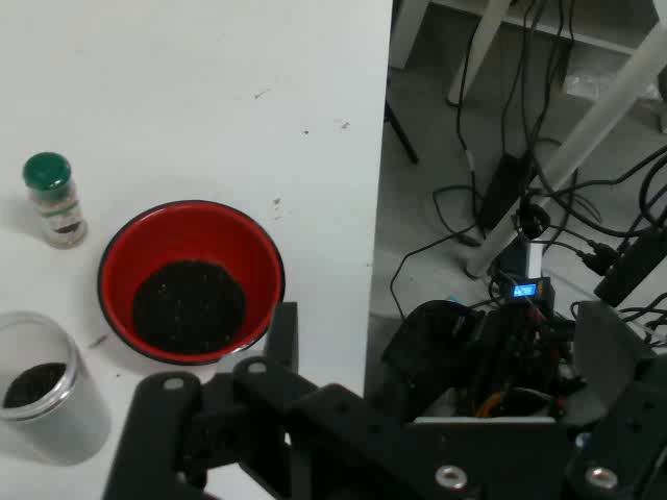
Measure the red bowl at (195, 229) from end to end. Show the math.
Actual span ≈ 15.1 cm
Edges: (98, 282), (283, 282)
Span in pixels = 283 - 98 = 185 px
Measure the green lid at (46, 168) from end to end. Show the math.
Actual span ≈ 3.2 cm
Edges: (46, 152), (46, 190)
Span in pixels = 190 - 152 = 38 px
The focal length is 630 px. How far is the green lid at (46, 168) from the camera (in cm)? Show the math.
Depth = focal length · actual span / span in pixels = 630 · 3.2 / 38 = 53.1 cm
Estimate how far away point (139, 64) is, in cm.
70.9
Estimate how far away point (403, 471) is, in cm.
9.7
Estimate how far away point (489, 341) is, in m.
0.903
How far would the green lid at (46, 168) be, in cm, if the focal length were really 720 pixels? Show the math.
Depth = focal length · actual span / span in pixels = 720 · 3.2 / 38 = 60.6 cm
